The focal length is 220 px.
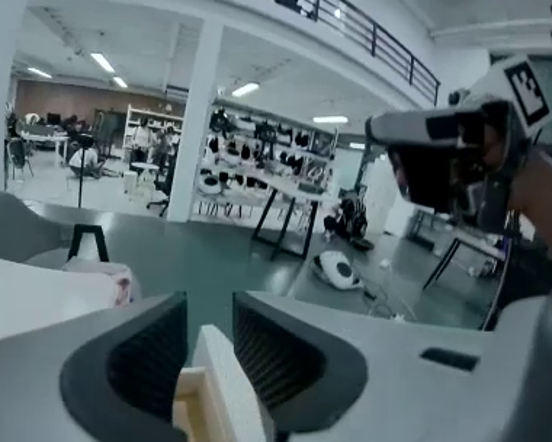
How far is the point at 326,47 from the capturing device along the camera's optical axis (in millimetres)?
2484

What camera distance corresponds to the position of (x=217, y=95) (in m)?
2.209

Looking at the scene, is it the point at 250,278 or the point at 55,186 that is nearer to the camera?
the point at 250,278

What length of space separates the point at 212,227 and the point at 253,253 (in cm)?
67.8

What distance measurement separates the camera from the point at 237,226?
3008mm

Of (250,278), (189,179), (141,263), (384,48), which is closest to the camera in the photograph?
(141,263)

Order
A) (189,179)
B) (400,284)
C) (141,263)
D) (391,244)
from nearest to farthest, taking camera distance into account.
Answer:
1. (141,263)
2. (189,179)
3. (400,284)
4. (391,244)

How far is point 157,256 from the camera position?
5.645 feet

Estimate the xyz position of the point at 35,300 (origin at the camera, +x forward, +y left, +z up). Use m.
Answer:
(0.207, 0.360, -0.148)

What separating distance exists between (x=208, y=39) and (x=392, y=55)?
370.2 centimetres

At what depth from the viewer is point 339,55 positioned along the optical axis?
2637 millimetres

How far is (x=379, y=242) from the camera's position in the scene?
14.732ft

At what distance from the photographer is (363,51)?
2710 millimetres

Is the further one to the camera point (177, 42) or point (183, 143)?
point (177, 42)

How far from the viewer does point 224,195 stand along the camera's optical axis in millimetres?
2872

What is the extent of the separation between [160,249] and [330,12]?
401.9 centimetres

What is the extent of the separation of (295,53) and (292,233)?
249.9 cm

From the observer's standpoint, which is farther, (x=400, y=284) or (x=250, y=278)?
(x=400, y=284)

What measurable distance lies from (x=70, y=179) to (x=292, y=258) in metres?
4.321

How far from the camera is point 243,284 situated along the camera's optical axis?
1.816 metres

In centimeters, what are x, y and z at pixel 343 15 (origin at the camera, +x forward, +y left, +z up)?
(274.8, -135.1, 318.1)

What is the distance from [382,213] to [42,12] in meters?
7.817

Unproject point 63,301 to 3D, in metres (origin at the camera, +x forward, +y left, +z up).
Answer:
(0.239, 0.324, -0.149)
